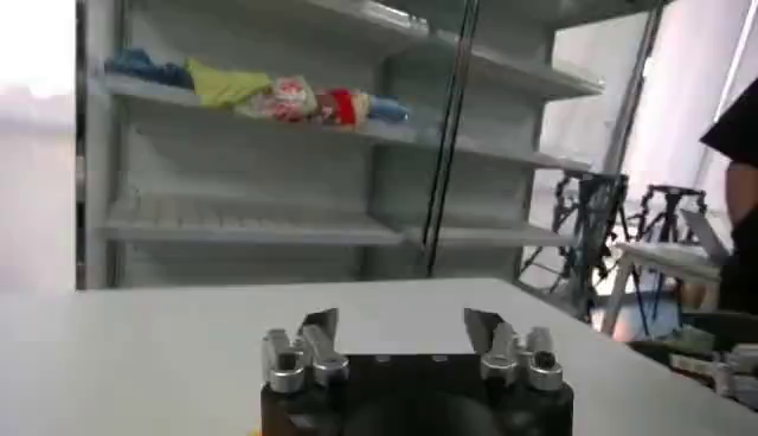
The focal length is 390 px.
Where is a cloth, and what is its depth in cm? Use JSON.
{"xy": [225, 88], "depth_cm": 101.1}
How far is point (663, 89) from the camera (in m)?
3.116
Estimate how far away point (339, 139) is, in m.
1.569
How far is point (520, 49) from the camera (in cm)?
184.5
